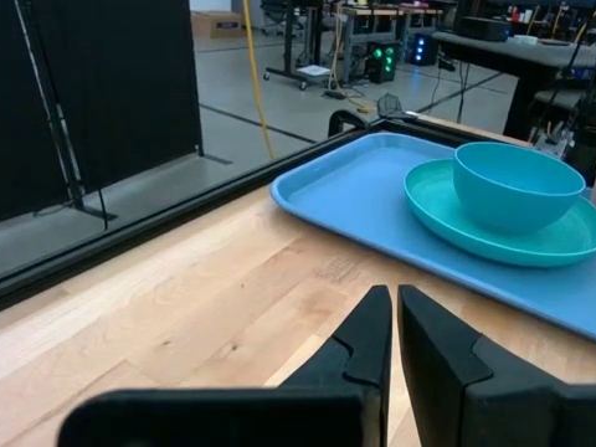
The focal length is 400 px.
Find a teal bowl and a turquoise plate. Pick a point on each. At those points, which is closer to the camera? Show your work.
Teal bowl: at (502, 193), depth ≈ 41.8 cm
Turquoise plate: at (574, 237), depth ≈ 47.7 cm
Comparison: 41.8 < 47.7
Answer: teal bowl
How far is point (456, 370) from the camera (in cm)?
6.3
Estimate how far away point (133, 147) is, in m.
2.158
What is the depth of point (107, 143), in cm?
201.8
